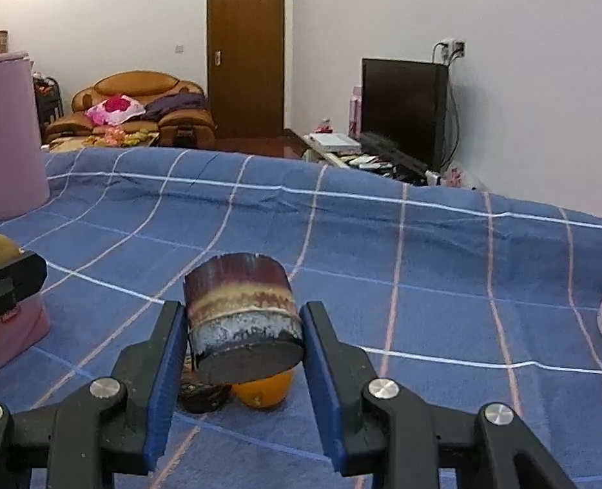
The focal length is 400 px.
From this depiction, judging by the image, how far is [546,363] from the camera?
0.238 meters

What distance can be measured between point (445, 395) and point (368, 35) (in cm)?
251.6

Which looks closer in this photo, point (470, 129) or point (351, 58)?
point (470, 129)

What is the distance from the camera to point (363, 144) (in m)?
2.160

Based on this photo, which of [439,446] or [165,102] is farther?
[165,102]

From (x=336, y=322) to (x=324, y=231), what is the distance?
0.120 metres

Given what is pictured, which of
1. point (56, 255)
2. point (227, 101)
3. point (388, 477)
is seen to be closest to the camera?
point (388, 477)

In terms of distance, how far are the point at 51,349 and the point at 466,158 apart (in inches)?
64.15

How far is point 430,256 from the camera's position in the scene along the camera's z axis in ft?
1.168

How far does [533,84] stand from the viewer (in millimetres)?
1090

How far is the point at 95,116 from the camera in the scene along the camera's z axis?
3063 millimetres

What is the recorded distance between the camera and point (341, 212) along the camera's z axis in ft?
1.273

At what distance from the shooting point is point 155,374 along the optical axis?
0.261ft

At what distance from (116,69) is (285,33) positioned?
6.417ft

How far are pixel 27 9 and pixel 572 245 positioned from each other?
4973 millimetres

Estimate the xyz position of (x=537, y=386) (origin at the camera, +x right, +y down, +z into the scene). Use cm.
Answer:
(15.8, 9.5, 21.5)

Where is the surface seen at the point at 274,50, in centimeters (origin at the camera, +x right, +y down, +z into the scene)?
(-25.2, -218.7, 410.1)

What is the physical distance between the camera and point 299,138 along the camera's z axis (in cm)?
421.1

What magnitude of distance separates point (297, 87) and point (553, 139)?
3431 millimetres

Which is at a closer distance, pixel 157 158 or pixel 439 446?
pixel 439 446

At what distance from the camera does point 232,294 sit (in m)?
0.108

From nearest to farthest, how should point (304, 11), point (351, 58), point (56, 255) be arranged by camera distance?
point (56, 255), point (351, 58), point (304, 11)

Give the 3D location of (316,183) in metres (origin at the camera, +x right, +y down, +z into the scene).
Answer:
(0.017, -0.062, 0.406)
